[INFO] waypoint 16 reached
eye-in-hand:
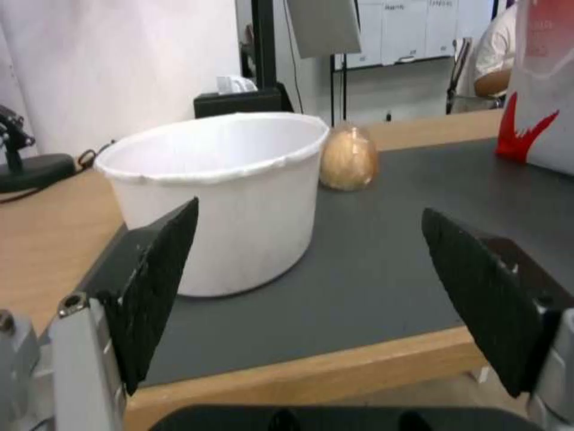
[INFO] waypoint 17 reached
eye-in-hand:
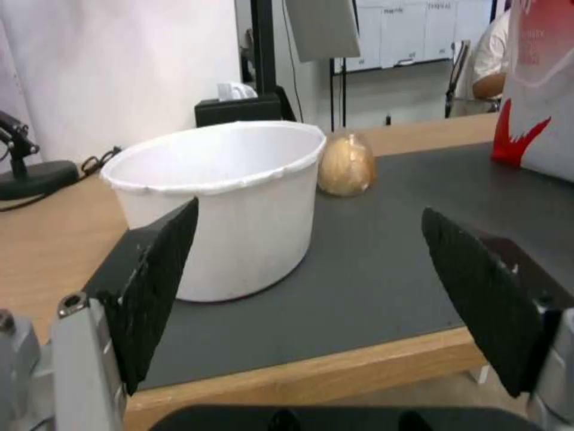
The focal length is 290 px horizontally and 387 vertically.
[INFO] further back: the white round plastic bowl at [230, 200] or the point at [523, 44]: point at [523, 44]
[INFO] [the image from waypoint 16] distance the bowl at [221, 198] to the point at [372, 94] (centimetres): 326
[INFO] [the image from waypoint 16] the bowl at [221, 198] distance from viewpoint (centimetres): 23
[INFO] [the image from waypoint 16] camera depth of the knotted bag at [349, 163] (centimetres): 43
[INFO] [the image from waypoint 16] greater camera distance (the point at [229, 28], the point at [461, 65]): point at [461, 65]
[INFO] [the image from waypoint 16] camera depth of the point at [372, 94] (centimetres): 317
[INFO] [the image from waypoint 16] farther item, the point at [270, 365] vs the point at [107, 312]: point at [270, 365]
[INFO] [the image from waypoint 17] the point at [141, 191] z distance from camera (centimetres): 24
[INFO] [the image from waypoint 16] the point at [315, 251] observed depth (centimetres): 33
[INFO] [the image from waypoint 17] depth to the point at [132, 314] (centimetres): 8
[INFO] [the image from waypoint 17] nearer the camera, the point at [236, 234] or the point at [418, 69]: point at [236, 234]
